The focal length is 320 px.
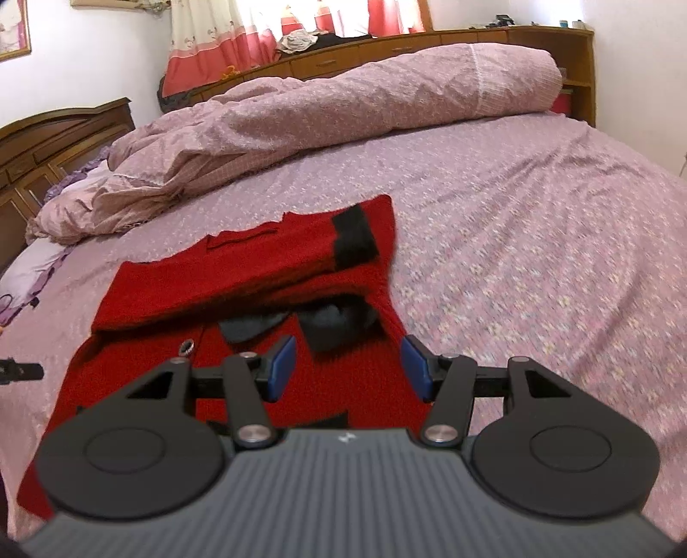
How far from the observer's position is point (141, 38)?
1.727 m

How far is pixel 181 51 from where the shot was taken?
1.954m

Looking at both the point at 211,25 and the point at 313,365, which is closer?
the point at 313,365

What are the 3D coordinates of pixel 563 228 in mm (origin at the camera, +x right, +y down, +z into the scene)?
(238, -41, 295)

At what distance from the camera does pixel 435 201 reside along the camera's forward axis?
0.405 metres

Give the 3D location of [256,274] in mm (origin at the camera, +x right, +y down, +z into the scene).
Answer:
(-92, 9, 310)

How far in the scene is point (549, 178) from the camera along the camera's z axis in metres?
0.383

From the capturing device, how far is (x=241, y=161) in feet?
2.257

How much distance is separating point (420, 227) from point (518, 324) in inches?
6.80

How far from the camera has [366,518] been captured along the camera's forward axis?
0.119ft

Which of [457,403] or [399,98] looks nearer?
[457,403]

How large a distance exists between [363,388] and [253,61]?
272.6 cm

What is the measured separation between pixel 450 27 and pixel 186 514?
298.8cm

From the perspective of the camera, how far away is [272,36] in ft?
7.148

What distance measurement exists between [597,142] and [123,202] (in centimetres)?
110.2

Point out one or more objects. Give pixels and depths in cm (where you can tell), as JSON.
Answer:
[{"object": "wooden headboard", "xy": [56, 142]}, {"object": "black cuff", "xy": [354, 241], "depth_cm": 29.9}]

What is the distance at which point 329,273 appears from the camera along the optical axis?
297 millimetres

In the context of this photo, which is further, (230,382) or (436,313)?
(436,313)
